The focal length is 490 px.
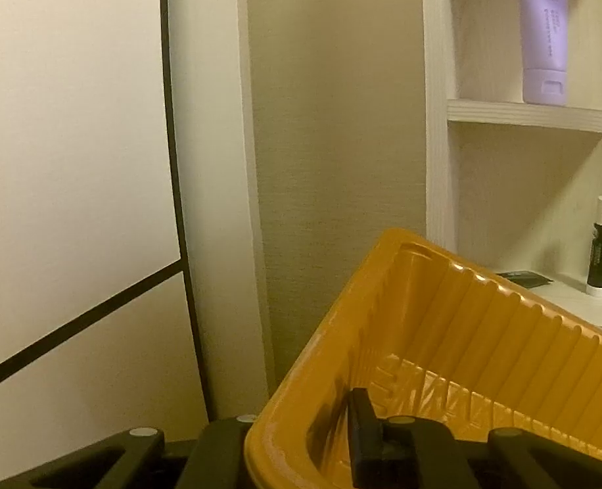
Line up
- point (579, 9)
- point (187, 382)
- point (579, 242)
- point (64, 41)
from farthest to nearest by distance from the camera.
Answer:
point (187, 382), point (579, 242), point (579, 9), point (64, 41)

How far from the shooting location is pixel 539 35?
0.833 feet

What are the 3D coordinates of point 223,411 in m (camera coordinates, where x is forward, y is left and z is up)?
(0.443, 0.075, -0.157)

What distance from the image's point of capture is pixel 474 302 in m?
0.252

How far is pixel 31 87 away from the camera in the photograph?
24.1cm

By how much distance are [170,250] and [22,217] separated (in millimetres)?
146

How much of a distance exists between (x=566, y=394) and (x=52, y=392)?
308 millimetres

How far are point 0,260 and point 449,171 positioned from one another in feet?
0.834

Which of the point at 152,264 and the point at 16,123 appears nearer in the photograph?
the point at 16,123

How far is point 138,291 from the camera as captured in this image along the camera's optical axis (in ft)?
1.122

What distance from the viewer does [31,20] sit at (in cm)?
23.1

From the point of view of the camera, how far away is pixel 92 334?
299 millimetres

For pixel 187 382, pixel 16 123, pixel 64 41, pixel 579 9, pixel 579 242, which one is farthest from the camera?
pixel 187 382

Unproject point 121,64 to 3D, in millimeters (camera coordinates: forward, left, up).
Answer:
(310, 125, 126)

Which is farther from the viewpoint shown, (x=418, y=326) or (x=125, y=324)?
(x=125, y=324)

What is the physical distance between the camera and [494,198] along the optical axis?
1.142 ft

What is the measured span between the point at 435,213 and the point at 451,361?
0.085 m

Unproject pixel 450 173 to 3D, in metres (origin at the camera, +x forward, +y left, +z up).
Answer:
(0.277, -0.087, 0.042)

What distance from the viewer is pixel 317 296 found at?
16.77 inches

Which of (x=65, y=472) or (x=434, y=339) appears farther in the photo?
(x=434, y=339)

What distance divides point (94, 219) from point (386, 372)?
20.4 cm

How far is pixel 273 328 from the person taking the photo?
446mm

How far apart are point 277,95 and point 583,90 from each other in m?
0.234
